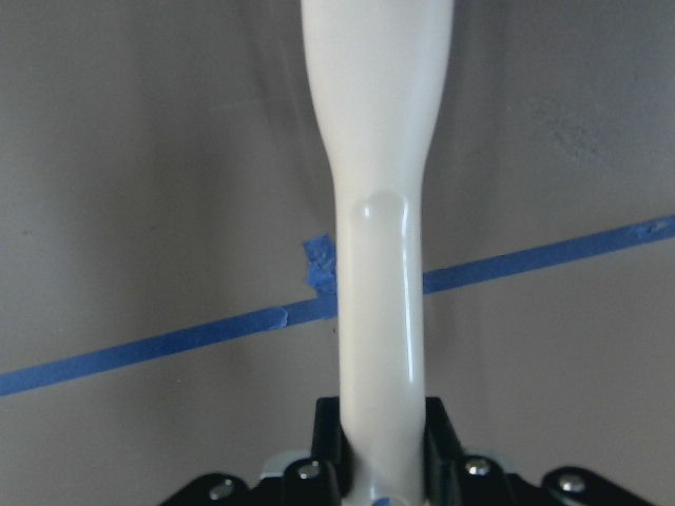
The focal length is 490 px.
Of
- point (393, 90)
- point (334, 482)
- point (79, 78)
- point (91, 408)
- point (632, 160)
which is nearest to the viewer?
point (334, 482)

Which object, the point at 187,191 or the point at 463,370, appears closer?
the point at 187,191

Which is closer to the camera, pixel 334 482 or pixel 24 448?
pixel 334 482

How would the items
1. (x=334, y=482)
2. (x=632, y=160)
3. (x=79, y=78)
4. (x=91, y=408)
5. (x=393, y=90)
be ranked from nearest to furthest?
(x=334, y=482) < (x=393, y=90) < (x=79, y=78) < (x=632, y=160) < (x=91, y=408)

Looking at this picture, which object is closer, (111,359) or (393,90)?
(393,90)

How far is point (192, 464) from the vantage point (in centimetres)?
23.1

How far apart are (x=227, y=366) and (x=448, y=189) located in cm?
11.9

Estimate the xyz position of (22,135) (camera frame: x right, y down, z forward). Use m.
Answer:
(-0.116, -0.042, 0.176)

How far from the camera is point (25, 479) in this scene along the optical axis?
22.8 centimetres

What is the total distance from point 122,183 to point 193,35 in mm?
60

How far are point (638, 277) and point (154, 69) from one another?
20.8cm

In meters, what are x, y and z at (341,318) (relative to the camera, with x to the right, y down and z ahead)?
(-0.001, 0.019, 0.139)

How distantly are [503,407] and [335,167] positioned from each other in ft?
0.499

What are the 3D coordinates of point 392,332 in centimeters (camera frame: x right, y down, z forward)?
(1.2, 2.2, 13.2)

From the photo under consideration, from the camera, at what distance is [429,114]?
0.137 metres

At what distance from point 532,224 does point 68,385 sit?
207 mm

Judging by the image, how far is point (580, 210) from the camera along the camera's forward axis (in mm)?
200

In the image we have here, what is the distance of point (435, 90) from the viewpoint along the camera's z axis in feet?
0.446

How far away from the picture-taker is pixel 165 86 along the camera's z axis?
0.568 feet

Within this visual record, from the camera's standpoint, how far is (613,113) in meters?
0.187

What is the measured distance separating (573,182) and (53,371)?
0.750ft

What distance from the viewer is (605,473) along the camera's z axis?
243mm

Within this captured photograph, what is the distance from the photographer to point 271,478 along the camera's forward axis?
0.370 ft
